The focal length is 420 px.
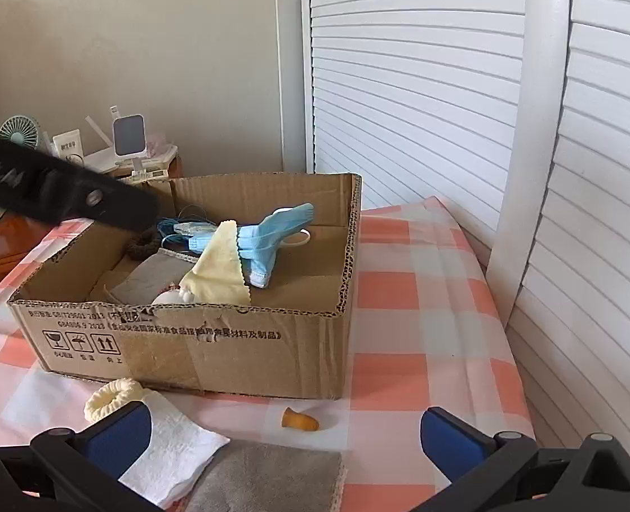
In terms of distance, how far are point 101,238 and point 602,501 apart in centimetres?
42.2

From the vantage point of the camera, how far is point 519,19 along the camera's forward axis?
0.330 metres

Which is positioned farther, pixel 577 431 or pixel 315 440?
pixel 577 431

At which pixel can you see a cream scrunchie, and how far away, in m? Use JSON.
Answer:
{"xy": [112, 394], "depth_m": 0.252}

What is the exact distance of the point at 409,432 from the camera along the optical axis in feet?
0.795

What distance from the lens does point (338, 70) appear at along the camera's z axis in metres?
0.791

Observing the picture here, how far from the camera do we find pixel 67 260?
32.5 cm

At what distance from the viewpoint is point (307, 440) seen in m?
0.244

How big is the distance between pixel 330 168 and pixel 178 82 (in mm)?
422

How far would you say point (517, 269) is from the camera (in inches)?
14.44

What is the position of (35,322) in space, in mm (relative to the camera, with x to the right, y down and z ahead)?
(-203, 43, 254)

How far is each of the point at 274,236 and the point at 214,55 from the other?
0.768 m

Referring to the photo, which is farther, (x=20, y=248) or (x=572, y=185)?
(x=20, y=248)

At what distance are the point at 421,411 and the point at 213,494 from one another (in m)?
0.142

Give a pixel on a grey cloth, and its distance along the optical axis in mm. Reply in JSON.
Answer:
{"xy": [267, 480], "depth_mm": 204}

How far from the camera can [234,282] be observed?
0.345m

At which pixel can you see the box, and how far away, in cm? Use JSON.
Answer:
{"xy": [189, 340], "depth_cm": 24.6}

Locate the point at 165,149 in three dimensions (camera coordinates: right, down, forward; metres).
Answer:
(-0.327, -0.243, 0.875)

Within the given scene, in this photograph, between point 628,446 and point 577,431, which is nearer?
point 628,446

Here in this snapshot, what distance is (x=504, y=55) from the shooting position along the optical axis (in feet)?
1.206

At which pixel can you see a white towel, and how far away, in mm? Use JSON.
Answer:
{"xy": [174, 448], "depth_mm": 232}
